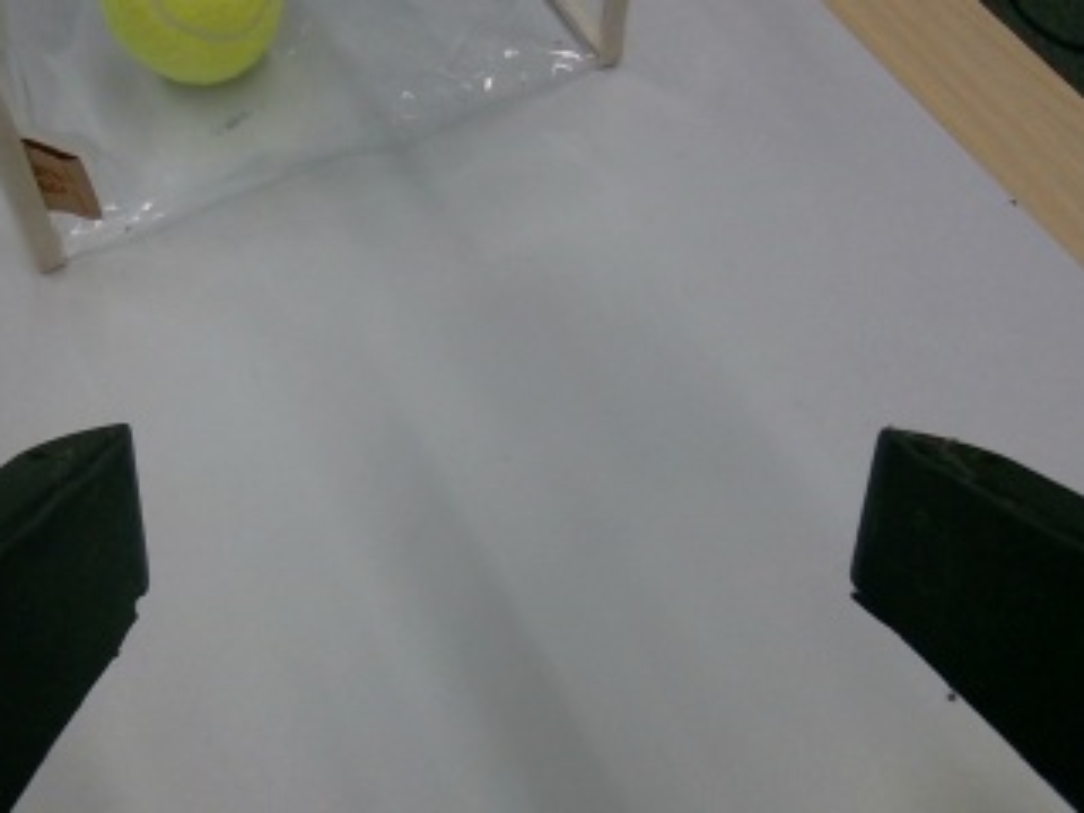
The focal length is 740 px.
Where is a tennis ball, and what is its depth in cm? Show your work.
Position in the image: (201, 42)
Edge pixels: (120, 42), (269, 42)
Size in the image = 269 - 120 = 149 px
True size ≈ 5.3 cm
Distance from the camera = focal length · true size / size in the image = 740 · 5.3 / 149 = 26.3 cm
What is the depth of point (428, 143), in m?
0.29
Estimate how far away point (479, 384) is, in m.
0.26
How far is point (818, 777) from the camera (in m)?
0.21
